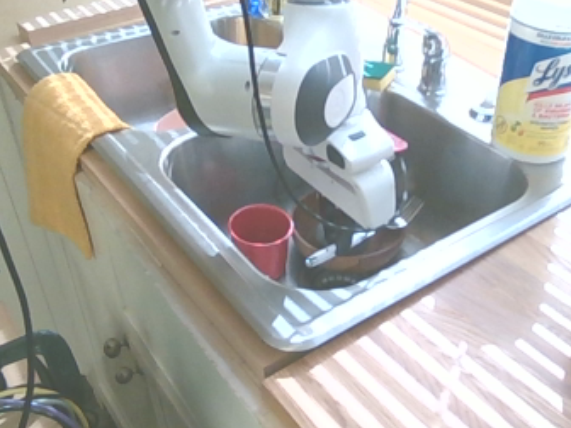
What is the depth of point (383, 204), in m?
0.758
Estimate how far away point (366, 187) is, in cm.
74.0
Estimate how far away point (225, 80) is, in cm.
66.0
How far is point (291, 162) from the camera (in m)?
0.887
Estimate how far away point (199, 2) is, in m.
0.629
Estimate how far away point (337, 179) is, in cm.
79.5
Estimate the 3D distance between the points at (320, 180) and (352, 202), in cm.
7.0
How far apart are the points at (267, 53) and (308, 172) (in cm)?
22.0
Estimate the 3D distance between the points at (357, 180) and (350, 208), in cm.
5.8
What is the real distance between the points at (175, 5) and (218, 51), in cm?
9.7
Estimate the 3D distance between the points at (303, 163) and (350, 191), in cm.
10.6
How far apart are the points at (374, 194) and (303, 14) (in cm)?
20.9
